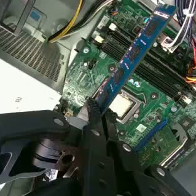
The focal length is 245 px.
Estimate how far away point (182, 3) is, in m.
0.24
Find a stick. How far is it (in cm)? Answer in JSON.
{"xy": [135, 50], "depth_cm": 15.2}
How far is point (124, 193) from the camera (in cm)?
9.7
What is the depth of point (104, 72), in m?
0.34
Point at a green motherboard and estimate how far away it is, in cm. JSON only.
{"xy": [172, 106], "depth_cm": 35.9}
